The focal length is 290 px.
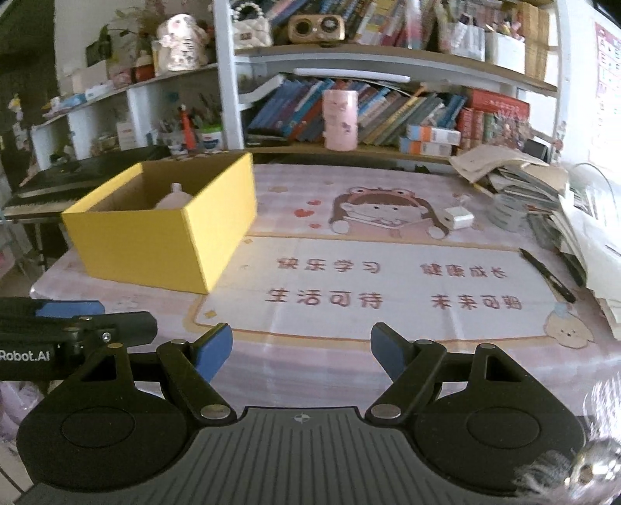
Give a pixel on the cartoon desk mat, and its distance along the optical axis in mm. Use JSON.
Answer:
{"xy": [369, 295], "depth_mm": 336}

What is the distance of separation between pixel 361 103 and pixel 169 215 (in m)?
0.644

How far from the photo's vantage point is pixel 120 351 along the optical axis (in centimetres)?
7.5

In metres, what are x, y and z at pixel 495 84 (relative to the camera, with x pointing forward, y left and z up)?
(0.705, -0.683, 0.608)

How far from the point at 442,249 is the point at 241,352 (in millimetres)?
326

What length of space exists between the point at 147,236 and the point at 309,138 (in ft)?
2.012

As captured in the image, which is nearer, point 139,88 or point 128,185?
point 128,185

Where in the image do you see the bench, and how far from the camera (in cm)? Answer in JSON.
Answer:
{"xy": [349, 373], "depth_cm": 25.3}

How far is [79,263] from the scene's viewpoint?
0.412 metres

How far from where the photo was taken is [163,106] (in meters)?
0.937

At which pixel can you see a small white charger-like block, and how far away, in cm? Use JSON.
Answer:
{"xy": [458, 218], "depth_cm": 43.9}

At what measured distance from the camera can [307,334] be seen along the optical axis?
29.3 cm

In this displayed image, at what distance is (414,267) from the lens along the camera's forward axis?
375 millimetres

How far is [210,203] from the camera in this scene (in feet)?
1.082

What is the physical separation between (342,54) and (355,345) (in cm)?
74.6

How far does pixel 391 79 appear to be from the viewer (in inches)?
25.05

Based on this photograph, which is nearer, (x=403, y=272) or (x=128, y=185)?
(x=403, y=272)

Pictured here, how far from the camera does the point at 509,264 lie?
36.6 cm

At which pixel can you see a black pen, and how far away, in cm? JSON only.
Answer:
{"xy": [547, 280], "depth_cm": 32.8}

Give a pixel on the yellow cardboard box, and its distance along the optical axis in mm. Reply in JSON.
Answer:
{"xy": [155, 241], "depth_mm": 305}

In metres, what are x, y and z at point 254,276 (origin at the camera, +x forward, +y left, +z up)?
(0.373, 0.060, -0.022)

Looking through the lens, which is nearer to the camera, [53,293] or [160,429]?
[160,429]
